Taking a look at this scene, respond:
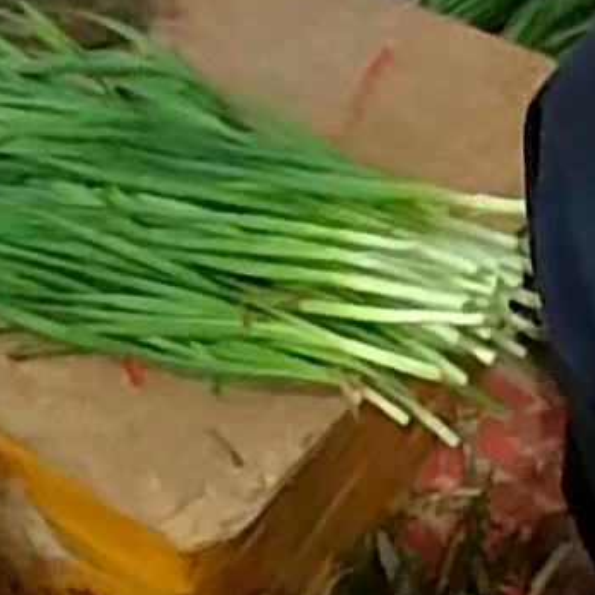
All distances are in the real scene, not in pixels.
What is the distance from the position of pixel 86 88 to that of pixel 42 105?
42 mm

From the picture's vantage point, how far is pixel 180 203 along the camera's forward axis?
2.385 feet

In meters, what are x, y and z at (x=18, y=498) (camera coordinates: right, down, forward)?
(-0.162, 0.116, 0.727)

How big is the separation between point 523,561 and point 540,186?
452 millimetres

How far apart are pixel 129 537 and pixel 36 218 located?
0.193 meters

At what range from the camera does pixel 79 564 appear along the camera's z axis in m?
0.750

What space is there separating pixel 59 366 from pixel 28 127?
16.7cm

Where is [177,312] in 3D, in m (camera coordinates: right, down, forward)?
(-0.066, 0.009, 0.698)

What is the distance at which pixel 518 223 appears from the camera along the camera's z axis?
0.722 m

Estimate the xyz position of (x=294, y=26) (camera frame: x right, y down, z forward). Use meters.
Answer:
(-0.003, -0.194, 0.932)

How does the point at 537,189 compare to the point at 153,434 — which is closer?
the point at 537,189

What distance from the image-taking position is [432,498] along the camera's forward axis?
1.008 metres

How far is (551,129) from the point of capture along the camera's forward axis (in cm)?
59.0

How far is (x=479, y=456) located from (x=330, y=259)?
1.271ft

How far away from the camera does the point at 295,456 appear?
0.663m

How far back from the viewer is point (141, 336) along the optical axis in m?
0.697

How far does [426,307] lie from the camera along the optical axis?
0.682 metres

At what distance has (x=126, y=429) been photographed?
672 millimetres

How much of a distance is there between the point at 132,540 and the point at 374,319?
0.183 m

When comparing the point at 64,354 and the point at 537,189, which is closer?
the point at 537,189
